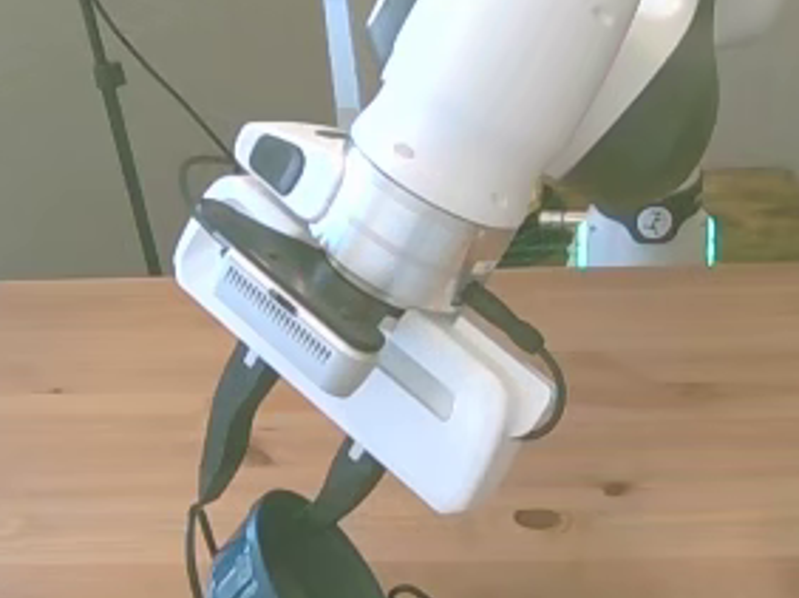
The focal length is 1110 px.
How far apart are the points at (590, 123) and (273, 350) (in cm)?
18.7
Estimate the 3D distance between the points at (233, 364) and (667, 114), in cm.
24.6
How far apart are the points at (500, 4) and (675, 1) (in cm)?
18.3
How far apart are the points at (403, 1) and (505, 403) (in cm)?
18.3
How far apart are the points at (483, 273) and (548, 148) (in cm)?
6.4
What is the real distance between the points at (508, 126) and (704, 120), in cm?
13.9
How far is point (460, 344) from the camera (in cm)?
48.7
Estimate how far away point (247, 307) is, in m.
0.54
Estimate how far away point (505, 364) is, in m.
0.49
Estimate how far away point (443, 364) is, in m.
0.49
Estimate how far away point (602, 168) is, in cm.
54.7
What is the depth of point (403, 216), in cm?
46.3
